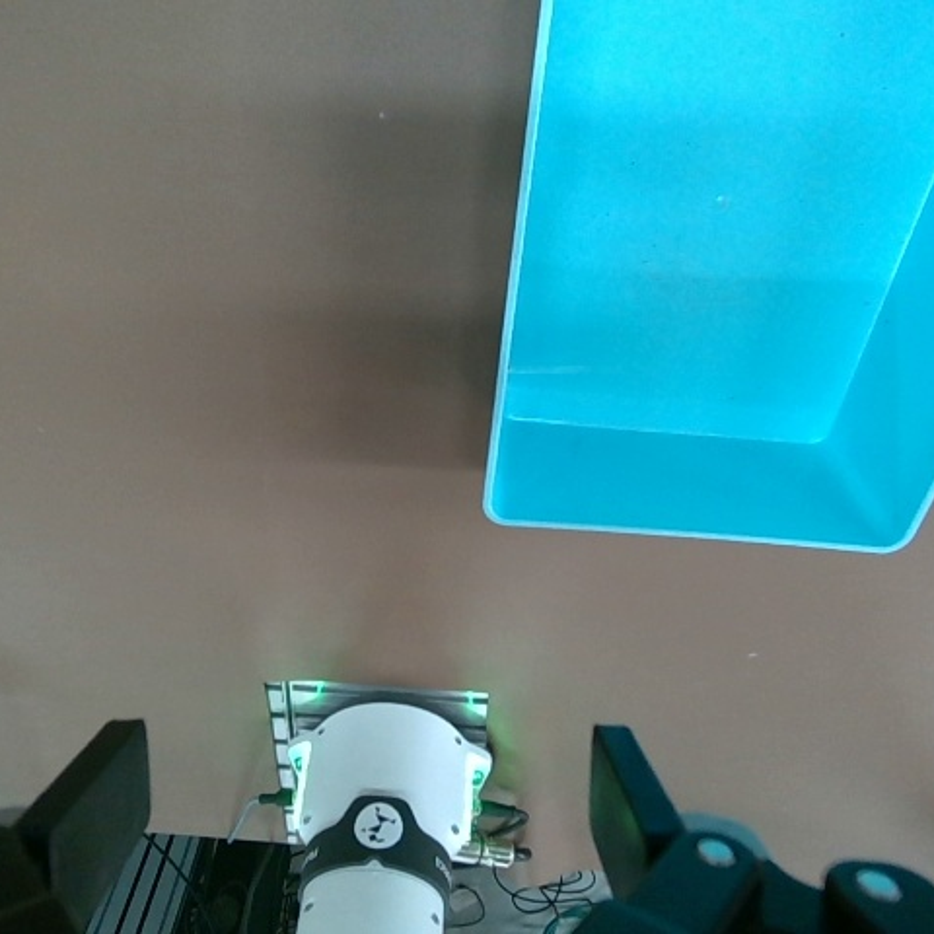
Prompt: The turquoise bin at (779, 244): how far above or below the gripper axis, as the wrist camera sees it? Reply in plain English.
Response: In the gripper frame, the turquoise bin's up/down displacement from the approach line is 6.2 inches up.

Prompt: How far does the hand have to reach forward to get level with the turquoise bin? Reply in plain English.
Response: The turquoise bin lies ahead of the gripper tips, along the gripper axis, by 11.0 inches.

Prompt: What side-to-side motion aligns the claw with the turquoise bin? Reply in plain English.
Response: The arm's lateral step to align the jaws with the turquoise bin is 8.4 inches to the right.

